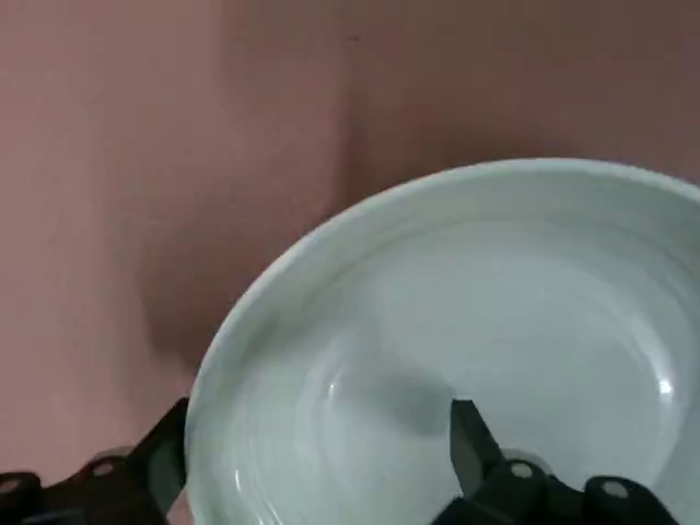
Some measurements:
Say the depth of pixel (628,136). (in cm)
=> approx. 12.2 centimeters
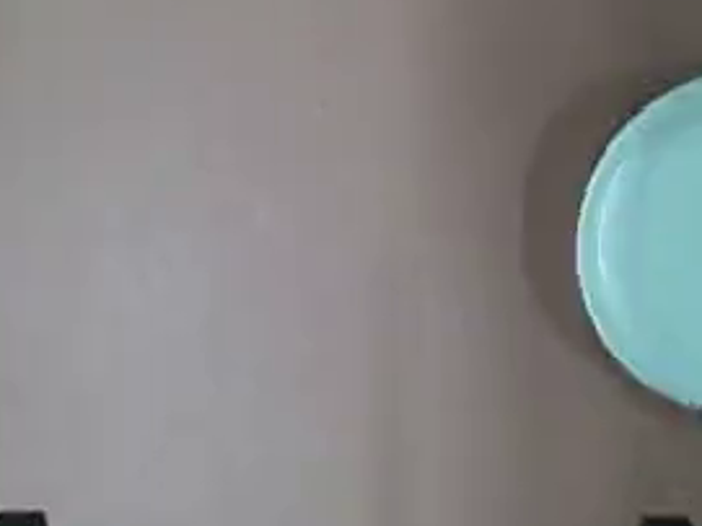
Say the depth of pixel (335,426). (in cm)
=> approx. 61.8 centimeters
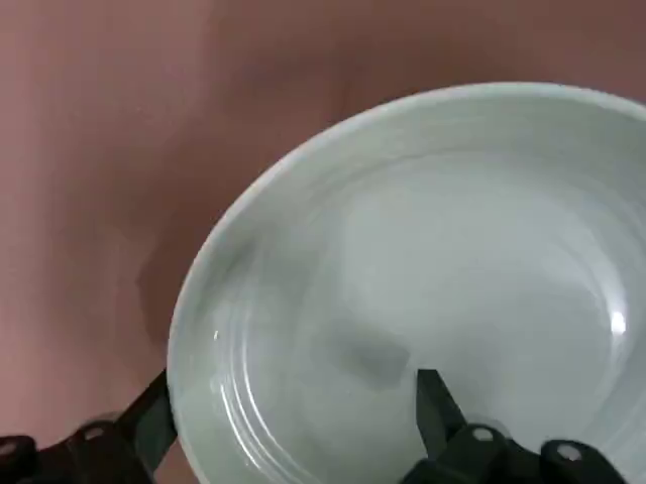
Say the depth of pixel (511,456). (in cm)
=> approx. 9.2 centimeters
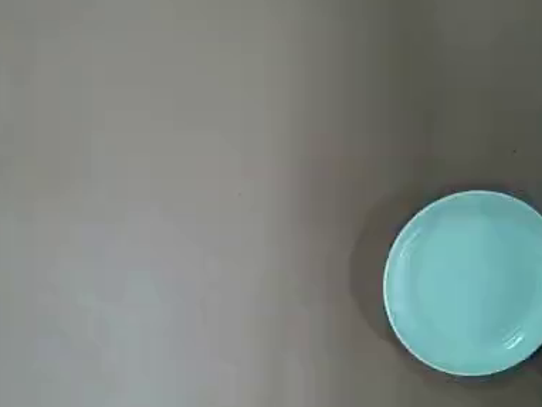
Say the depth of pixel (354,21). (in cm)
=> approx. 59.3 centimeters
